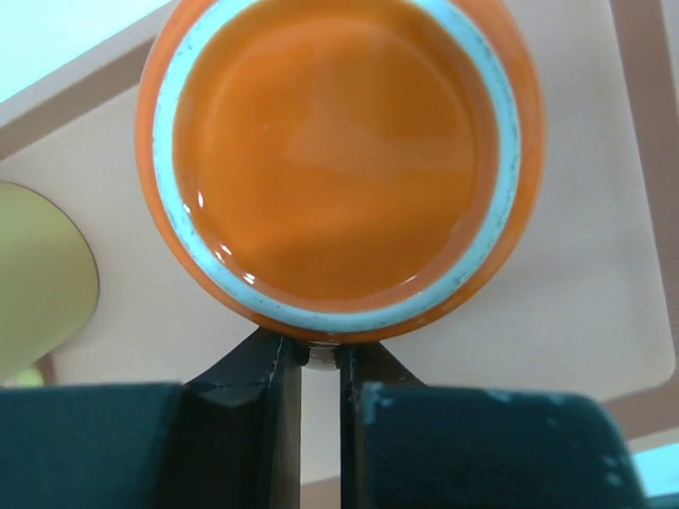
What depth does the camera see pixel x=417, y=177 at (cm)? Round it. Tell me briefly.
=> That's 9 centimetres.
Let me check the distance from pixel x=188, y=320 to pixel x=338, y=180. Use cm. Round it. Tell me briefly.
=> Around 14 centimetres.
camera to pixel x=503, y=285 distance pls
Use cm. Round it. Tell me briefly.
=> 18 centimetres, roughly.
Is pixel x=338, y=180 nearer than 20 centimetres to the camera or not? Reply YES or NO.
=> YES
